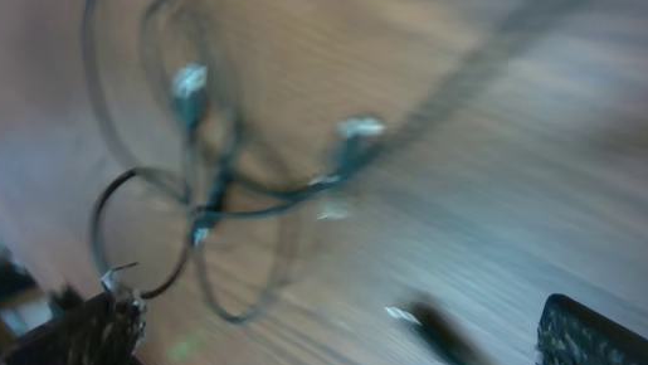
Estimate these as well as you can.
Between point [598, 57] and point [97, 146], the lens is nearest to point [598, 57].
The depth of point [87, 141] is 33.5 centimeters.
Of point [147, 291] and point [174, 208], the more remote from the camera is point [147, 291].
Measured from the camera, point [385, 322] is 19.6 centimeters away.
